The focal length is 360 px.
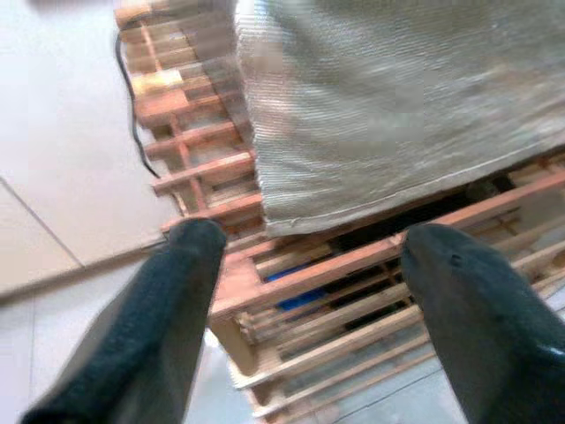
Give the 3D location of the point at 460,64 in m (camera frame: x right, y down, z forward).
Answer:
(0.088, -0.073, 0.170)

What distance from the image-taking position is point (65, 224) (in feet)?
2.509

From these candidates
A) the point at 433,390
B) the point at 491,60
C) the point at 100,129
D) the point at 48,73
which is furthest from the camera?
the point at 433,390

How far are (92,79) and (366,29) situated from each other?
56.9cm

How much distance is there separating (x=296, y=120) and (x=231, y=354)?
251 mm

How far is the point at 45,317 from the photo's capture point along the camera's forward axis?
2.972 feet

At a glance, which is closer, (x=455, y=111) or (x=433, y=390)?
(x=455, y=111)

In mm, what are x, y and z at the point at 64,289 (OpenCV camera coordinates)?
(-600, 207, 952)

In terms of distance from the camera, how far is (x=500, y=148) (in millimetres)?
235

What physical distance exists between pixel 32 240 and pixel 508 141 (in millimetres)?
891

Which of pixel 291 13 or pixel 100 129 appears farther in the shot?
pixel 100 129

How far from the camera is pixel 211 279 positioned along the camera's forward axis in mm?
93

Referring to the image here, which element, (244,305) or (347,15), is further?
(244,305)

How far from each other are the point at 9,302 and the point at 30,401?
292 mm

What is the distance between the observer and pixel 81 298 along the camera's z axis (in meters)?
0.931

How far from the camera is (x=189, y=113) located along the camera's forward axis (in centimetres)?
36.4

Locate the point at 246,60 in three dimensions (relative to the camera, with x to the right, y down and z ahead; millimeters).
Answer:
(-15, -65, 147)

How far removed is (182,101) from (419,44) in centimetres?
27.6

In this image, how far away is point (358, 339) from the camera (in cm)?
40.4

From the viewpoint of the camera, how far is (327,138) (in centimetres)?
17.6

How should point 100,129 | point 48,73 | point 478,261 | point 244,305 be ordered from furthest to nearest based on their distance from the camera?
point 100,129, point 48,73, point 244,305, point 478,261

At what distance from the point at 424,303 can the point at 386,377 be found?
0.778 meters

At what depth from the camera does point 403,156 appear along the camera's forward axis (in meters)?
0.202
